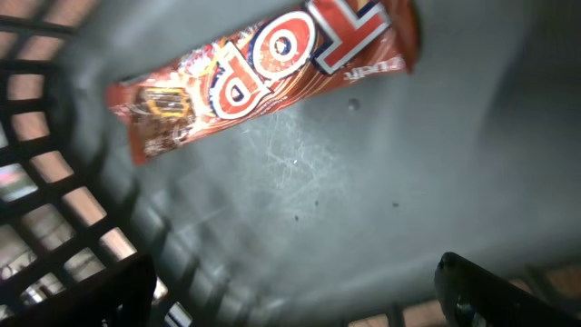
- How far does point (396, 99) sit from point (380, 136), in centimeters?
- About 2.1 cm
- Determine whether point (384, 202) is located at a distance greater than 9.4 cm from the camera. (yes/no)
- Yes
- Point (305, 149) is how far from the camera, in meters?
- About 0.169 m
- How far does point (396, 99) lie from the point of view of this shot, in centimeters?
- About 14.9 cm
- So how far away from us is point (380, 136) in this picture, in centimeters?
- About 15.7 cm
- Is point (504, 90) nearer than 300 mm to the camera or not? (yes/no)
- Yes
